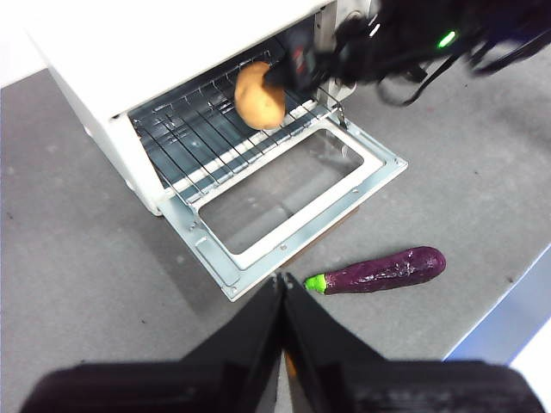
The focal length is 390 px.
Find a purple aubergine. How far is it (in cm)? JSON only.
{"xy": [410, 267], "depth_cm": 44.4}
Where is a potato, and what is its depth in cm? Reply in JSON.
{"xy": [259, 102], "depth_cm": 46.4}
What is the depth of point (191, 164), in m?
0.549
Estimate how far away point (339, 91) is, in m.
0.593
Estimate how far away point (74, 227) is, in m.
0.529
